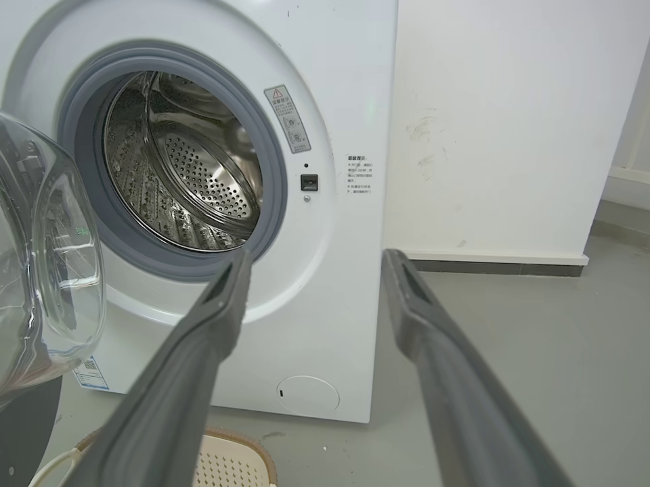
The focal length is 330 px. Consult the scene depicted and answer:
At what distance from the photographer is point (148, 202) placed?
75.5 centimetres

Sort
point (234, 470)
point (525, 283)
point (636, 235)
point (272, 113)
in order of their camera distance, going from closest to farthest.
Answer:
point (272, 113), point (234, 470), point (525, 283), point (636, 235)

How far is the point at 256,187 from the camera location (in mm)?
833

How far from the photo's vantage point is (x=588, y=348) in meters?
0.813

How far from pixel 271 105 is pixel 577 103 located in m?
0.872

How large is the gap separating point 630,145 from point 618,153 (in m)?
0.042

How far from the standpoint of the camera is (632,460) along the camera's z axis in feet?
1.878

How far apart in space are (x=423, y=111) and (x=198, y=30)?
0.684 meters

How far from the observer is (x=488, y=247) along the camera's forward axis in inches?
41.41

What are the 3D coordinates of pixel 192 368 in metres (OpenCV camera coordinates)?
(-0.029, 0.028, 0.072)

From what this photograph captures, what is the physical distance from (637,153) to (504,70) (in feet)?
2.385

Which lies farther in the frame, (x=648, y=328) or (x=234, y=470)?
(x=648, y=328)

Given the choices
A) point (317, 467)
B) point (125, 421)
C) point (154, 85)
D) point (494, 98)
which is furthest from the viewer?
point (494, 98)

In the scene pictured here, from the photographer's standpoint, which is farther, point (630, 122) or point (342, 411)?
point (630, 122)

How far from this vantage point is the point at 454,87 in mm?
872

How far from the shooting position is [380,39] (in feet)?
1.130

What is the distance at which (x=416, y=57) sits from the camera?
0.850 m

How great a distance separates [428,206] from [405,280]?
97.3 cm

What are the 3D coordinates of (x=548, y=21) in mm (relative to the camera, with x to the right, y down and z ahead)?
(530, -527, 787)

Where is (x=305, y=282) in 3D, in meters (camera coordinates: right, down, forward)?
(-0.031, 0.057, 0.489)

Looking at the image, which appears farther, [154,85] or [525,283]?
[525,283]

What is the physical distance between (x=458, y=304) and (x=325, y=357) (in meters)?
0.562

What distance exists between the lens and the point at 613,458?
1.897ft
